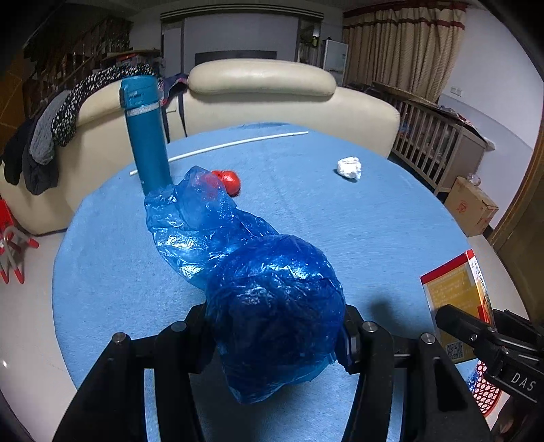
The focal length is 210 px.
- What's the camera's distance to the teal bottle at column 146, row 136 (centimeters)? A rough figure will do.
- Maybe 27cm.
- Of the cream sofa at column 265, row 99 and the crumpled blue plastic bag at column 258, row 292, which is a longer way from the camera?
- The cream sofa is further away.
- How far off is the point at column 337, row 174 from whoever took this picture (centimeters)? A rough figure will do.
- 46cm or so.
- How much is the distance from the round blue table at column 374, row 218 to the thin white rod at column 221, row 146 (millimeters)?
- approx 424mm
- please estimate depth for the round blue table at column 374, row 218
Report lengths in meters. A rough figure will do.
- Maybe 0.35m.
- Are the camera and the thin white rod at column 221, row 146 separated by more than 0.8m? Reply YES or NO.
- NO
